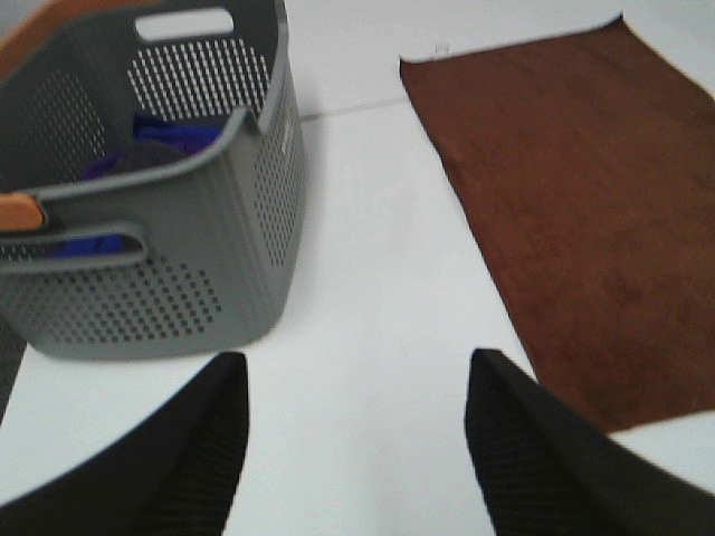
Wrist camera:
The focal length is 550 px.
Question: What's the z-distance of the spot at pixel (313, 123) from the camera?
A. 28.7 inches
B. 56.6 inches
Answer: A

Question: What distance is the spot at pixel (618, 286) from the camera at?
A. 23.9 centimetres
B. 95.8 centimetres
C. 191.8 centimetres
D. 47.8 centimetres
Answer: D

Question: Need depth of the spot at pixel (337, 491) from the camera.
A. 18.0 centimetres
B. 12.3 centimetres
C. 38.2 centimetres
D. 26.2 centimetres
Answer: C

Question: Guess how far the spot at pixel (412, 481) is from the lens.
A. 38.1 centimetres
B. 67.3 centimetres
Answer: A

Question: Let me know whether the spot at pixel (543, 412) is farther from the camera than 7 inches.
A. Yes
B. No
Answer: B

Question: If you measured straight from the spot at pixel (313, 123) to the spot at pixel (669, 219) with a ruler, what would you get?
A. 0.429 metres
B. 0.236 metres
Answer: A

